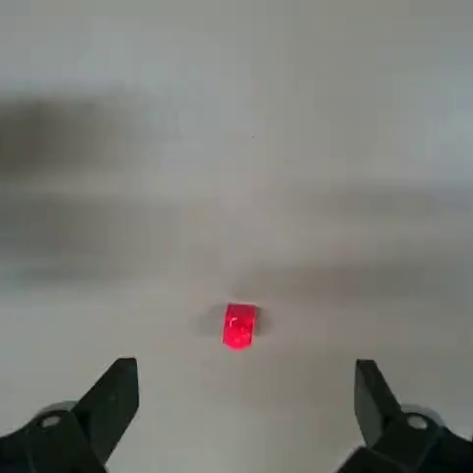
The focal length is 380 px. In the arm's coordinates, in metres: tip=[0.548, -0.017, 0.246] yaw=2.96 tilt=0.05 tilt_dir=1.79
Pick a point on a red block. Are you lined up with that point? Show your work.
Red block: pixel (239, 324)
Where the gripper would land: (260, 248)
Error right in the picture: about -0.022 m
Error up in the picture: about -0.076 m
Picture right, in the arm's axes = (cos(yaw), sin(yaw)) = (cos(2.96), sin(2.96)) = (-0.984, 0.181)
Picture up, in the arm's axes = (-sin(yaw), cos(yaw)) = (-0.181, -0.984)
Move = error right * picture right + error up * picture up = -0.022 * (-0.984, 0.181) + (-0.076) * (-0.181, -0.984) = (0.035, 0.071) m
New position = tip + move = (0.548, -0.017) + (0.035, 0.071) = (0.583, 0.054) m
Distance to move = sqrt(0.035^2 + 0.071^2) = 0.079 m
Lined up (within 0.02 m)? 0.079 >= 0.02, so no
